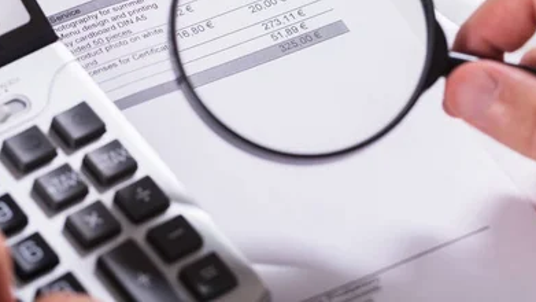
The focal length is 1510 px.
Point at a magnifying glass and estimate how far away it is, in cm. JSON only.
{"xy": [317, 32], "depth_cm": 45.9}
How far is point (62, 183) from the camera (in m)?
0.386
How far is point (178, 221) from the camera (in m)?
0.383
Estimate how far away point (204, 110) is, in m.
0.435
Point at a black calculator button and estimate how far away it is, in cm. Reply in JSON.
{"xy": [92, 225], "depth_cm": 37.9}
